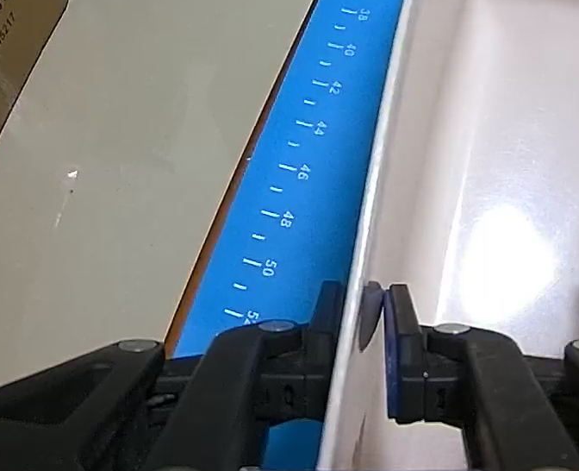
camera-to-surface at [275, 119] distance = 24 centimetres
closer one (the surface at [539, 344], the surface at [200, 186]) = The surface at [539, 344]
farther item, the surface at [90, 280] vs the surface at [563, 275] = The surface at [90, 280]
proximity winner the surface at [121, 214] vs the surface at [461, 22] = The surface at [461, 22]
